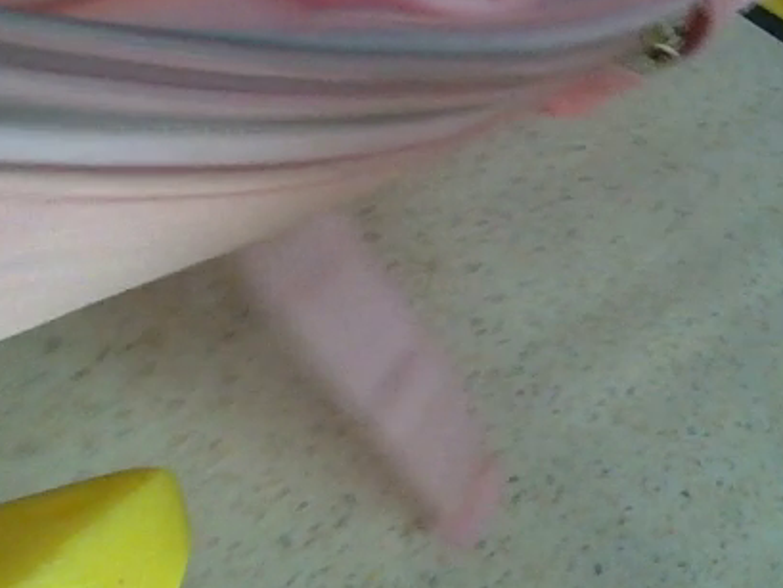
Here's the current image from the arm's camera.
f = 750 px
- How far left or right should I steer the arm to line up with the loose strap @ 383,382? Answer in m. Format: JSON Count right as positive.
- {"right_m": -0.033}
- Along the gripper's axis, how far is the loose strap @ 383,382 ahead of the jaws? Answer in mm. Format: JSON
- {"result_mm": 95}
